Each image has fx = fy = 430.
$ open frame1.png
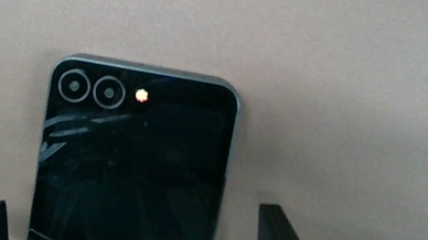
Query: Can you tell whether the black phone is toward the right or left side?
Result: Left
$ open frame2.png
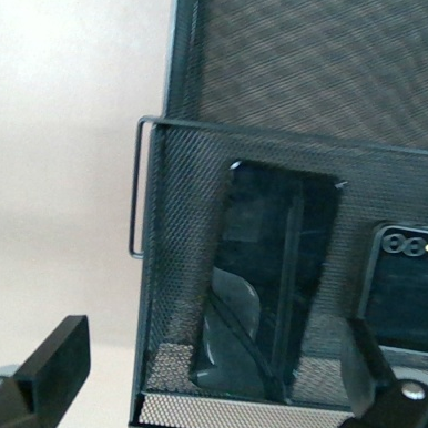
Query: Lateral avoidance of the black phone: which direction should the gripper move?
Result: Left
